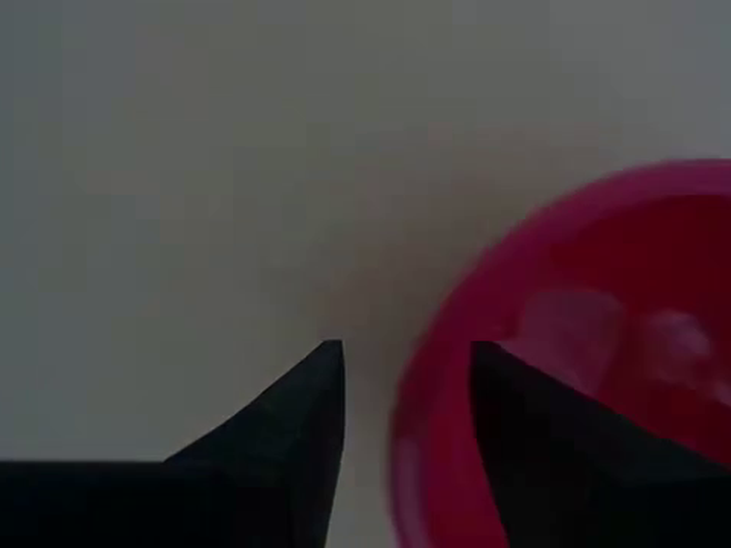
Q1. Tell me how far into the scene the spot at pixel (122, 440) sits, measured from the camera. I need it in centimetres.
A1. 13.5cm

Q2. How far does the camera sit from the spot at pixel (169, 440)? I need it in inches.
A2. 5.4in

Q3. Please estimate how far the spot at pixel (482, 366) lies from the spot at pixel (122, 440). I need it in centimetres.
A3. 10.2cm

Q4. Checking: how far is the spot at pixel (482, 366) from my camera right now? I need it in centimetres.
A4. 9.5cm

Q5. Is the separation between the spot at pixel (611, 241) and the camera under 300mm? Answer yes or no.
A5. yes

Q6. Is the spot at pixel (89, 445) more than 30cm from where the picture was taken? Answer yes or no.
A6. no

